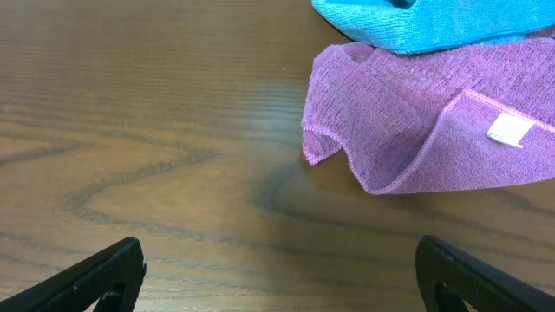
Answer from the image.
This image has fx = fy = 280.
Question: how to center the jaws on the cloth at x=405, y=109? left or right, up or down, how much
[mm] Format: JSON Positive means left and up.
Answer: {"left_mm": -100, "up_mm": 13}

Question: How far forward is the cloth at x=405, y=109, measured from the fingertips along where the gripper points? [mm] Format: JSON
Answer: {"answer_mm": 140}

